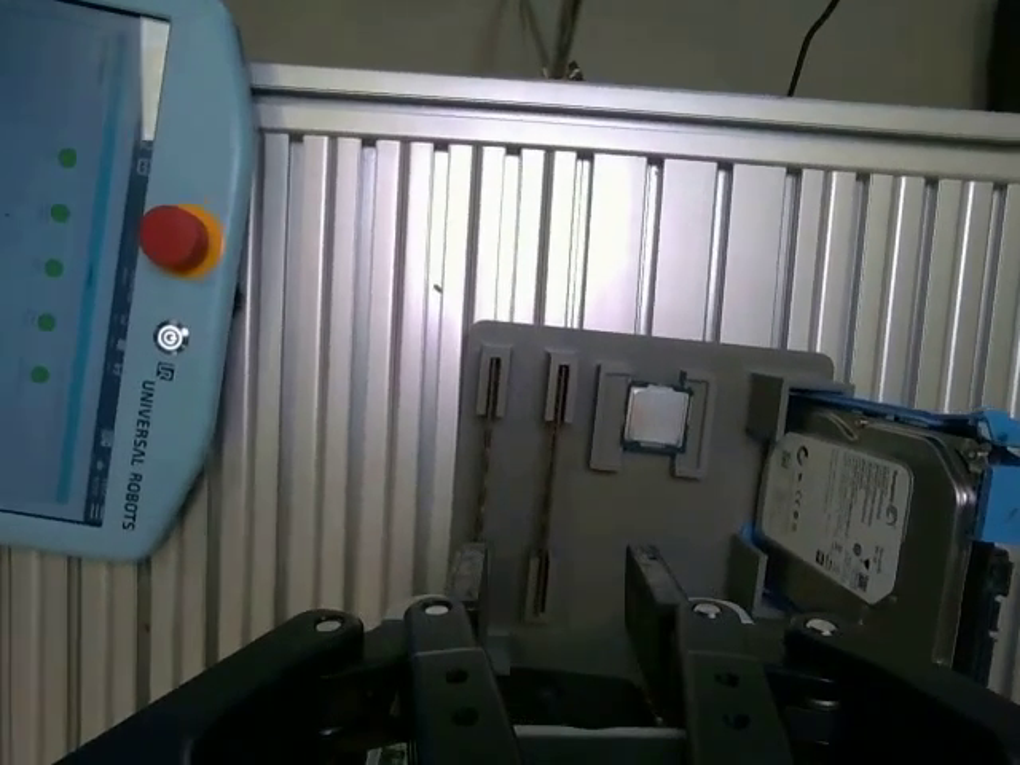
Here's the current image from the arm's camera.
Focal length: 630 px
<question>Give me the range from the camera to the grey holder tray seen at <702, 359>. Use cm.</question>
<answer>35.0 centimetres from the camera.</answer>
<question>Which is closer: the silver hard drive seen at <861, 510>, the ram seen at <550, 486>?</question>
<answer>The silver hard drive, I think.</answer>
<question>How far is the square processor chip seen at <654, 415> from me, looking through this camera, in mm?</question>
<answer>It's roughly 341 millimetres from the lens.</answer>
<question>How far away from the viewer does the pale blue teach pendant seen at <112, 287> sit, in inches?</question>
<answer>Roughly 12.6 inches from the viewpoint.</answer>
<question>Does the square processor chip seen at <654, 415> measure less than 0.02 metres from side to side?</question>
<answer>no</answer>
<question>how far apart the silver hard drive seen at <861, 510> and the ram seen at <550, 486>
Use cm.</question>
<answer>The distance is about 15.3 centimetres.</answer>
